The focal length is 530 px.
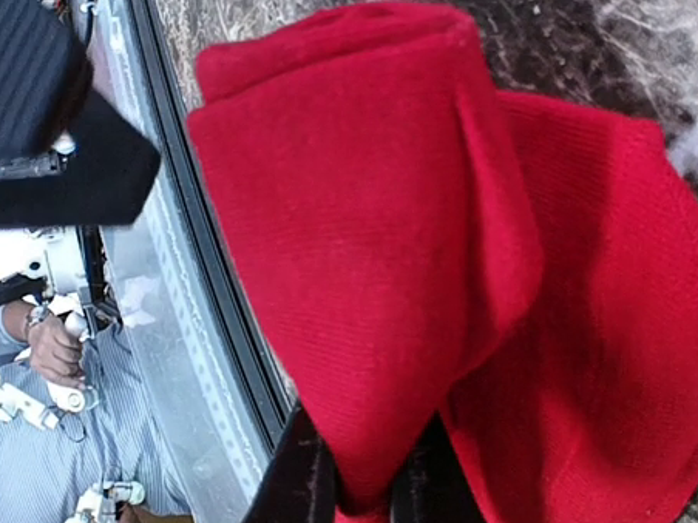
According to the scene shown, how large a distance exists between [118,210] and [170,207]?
7.15 inches

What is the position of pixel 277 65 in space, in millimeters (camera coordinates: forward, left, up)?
(52, 8, 20)

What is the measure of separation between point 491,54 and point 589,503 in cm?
6.7

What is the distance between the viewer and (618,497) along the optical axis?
0.204 ft

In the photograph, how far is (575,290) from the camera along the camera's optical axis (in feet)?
0.201

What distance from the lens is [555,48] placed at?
0.062 meters

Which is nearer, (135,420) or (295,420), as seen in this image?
(295,420)

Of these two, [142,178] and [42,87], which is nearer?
[42,87]

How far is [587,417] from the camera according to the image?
0.211 feet

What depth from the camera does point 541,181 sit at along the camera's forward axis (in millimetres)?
60

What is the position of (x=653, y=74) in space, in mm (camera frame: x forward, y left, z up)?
(51, -35, 21)

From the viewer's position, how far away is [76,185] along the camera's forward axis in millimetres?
80

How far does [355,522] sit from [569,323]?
0.129 ft

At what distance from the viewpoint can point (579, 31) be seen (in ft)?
0.191

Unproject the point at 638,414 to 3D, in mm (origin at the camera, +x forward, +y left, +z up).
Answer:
(58, -36, -20)

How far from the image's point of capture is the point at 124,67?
28.6 cm

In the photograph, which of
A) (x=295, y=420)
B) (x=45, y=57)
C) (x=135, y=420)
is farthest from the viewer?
(x=135, y=420)

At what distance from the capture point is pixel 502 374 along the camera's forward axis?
0.233 feet

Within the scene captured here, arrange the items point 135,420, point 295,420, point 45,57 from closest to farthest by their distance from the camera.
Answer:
point 45,57, point 295,420, point 135,420

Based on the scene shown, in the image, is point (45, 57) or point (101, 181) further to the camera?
point (101, 181)

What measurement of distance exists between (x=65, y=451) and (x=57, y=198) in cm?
89.6

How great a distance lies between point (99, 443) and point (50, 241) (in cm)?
36.6

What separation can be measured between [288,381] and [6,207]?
11.9 cm
